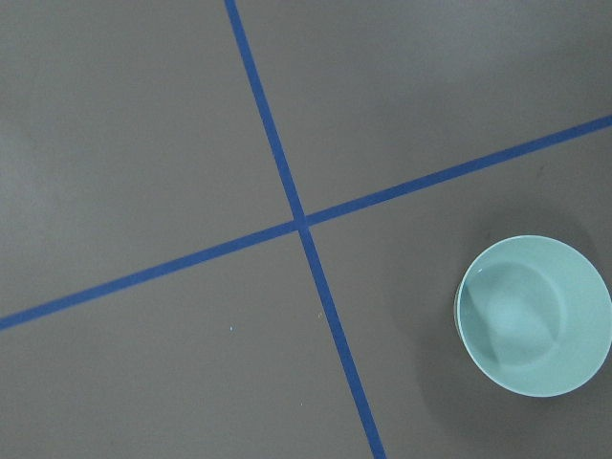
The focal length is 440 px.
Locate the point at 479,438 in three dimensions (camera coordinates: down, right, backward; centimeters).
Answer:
(17.5, 14.7, -37.5)

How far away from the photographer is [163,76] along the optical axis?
0.439 meters

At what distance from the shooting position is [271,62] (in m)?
0.440

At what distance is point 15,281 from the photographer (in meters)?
0.404

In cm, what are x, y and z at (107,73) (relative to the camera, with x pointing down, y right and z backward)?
(-15.7, -19.7, -44.0)

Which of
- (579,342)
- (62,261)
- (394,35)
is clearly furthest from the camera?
(394,35)

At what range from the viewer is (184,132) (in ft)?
1.404

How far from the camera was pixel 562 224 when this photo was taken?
0.407m

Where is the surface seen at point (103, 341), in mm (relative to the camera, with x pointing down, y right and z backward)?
(98, -179, -393)

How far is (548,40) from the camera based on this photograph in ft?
1.445

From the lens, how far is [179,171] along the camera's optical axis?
42.1 centimetres

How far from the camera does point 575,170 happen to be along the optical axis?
0.416 meters

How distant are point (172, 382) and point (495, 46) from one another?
1.451 feet

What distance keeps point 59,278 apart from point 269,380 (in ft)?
0.694

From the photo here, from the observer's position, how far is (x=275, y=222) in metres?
0.411

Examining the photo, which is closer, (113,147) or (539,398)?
(539,398)

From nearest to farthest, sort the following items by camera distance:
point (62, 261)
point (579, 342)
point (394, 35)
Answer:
point (579, 342), point (62, 261), point (394, 35)

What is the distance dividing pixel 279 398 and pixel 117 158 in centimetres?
26.9

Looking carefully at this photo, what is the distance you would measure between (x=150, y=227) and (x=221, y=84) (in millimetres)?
155

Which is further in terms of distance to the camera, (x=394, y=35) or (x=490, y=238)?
(x=394, y=35)

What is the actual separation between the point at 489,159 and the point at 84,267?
38.8cm

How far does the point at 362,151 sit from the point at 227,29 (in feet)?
0.612
